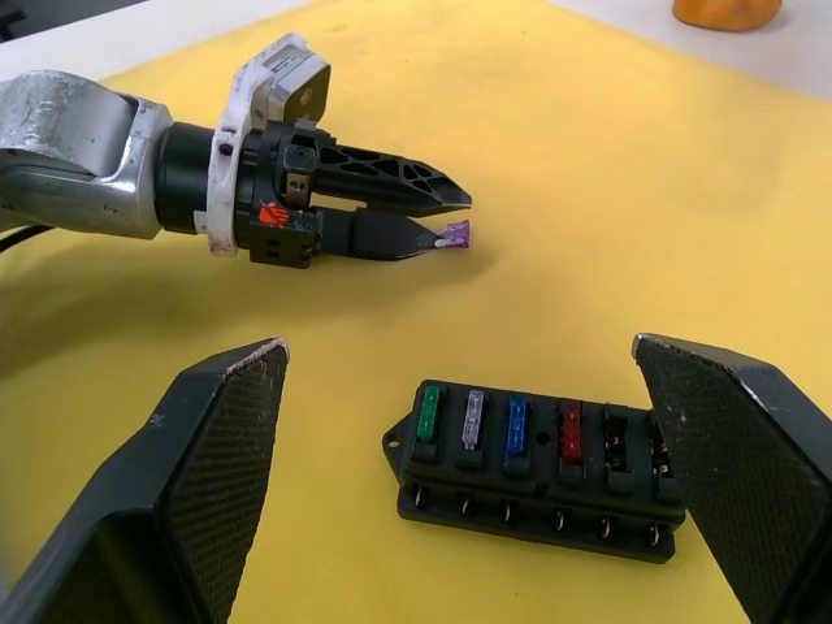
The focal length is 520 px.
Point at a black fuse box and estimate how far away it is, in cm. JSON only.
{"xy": [555, 471], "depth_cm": 16.9}
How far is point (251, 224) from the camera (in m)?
0.228
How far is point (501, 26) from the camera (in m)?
0.465
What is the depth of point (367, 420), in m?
0.207
